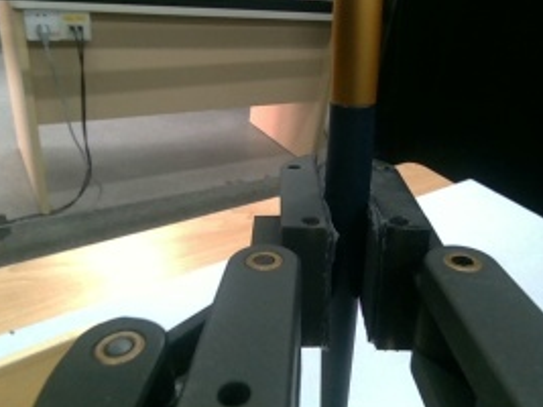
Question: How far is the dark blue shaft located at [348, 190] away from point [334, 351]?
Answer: about 3.9 cm

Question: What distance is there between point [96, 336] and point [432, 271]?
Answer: about 5.2 cm

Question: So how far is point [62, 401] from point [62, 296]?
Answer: about 38.1 cm

